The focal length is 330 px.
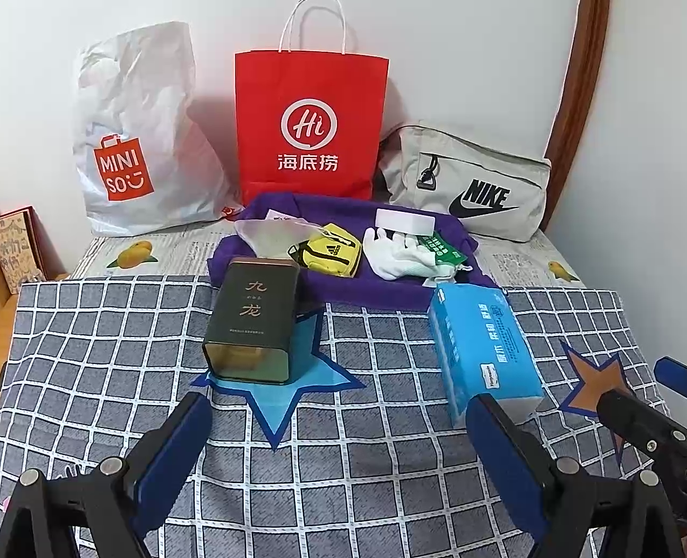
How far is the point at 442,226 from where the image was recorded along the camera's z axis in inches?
21.40

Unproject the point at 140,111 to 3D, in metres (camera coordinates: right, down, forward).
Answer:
(-0.264, -0.228, 0.336)

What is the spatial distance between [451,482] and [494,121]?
0.707m

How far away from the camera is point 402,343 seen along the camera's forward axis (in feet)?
1.204

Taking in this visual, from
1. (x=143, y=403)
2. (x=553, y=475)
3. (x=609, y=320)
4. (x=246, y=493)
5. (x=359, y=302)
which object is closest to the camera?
(x=553, y=475)

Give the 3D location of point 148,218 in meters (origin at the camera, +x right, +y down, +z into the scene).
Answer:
(-0.300, -0.100, 0.444)

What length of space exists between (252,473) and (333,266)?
25.4cm

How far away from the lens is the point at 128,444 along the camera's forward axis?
23.0 cm

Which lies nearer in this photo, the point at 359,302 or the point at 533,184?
the point at 359,302

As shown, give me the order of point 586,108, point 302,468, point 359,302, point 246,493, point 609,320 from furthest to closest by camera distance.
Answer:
point 586,108 > point 609,320 > point 359,302 > point 302,468 > point 246,493

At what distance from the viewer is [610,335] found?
0.414 m

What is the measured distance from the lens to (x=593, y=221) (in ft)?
2.001

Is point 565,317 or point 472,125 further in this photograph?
point 472,125

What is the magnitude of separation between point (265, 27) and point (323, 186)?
0.322 meters

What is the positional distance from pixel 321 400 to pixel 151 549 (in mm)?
217

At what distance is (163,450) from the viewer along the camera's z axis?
0.231 ft

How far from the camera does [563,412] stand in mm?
298

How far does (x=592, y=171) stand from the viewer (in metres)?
0.591

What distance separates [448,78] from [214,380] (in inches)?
26.23

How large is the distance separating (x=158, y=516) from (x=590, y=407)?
443mm

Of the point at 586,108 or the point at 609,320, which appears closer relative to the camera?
the point at 609,320

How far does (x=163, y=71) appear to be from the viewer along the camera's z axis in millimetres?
322

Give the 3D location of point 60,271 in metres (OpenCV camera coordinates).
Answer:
(-0.750, -0.039, 0.641)
